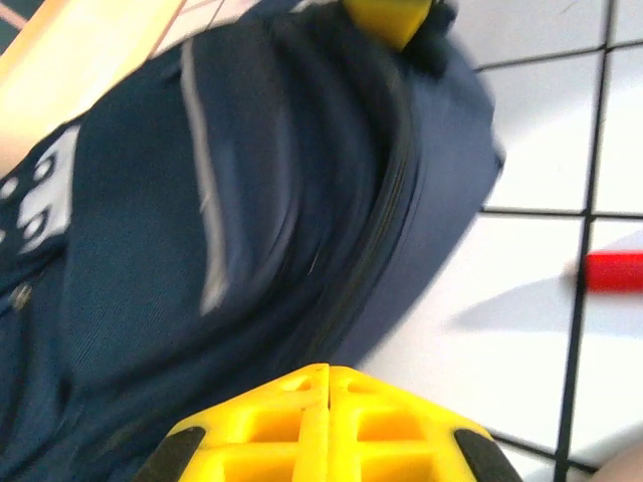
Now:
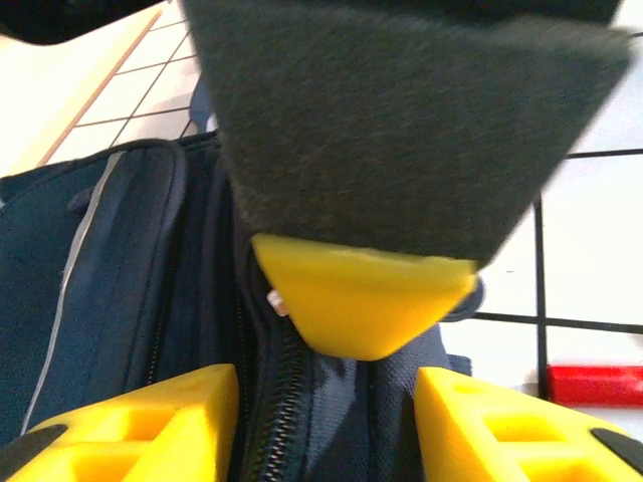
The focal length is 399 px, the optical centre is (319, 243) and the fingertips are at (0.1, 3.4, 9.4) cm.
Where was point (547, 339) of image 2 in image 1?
[592, 231]
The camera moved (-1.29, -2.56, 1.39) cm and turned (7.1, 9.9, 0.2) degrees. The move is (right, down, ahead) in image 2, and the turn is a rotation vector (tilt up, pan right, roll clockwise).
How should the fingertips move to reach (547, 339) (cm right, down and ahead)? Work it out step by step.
In image 1: (592, 231)
Lens distortion: small
With the camera's turn undone = (592, 231) rotated by (-7.1, -9.9, -0.2) degrees = (501, 279)
Disparity in y = 279 - 339 = -60 px
Pixels from centre = 279 - 243 = 36 px
Depth = (focal length * move down - pixels from centre * move ahead) / disparity = (399 * (-2.56) - 36 * 1.39) / (-60) = (-1021.44 - 50.04) / (-60) = -1071.48 / (-60) = 17.9 cm
Right of the camera: about 10.4 cm
Down from the camera: about 4.4 cm
From the fingertips = (right, down, depth) - fingertips = (10.4, 4.4, 17.9) - (0.1, 3.4, 9.4) = (10.3, 1.0, 8.5) cm
Between the fingers? no
